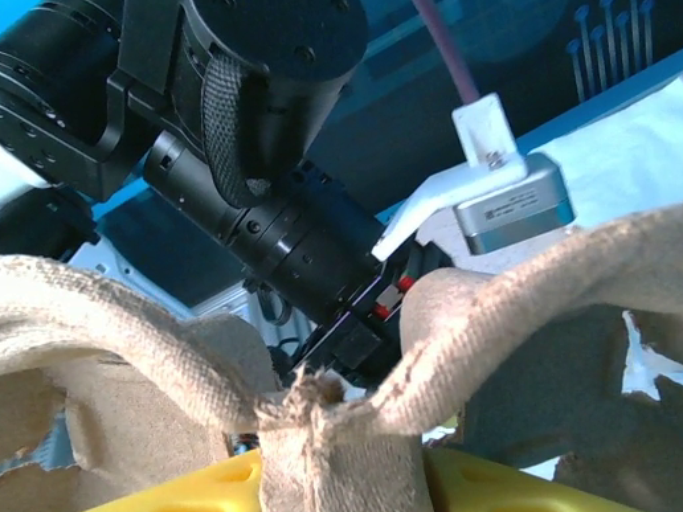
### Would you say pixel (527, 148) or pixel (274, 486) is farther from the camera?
pixel (527, 148)

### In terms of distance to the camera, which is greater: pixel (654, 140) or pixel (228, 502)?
pixel (654, 140)

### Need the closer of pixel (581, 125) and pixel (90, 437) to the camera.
pixel (90, 437)

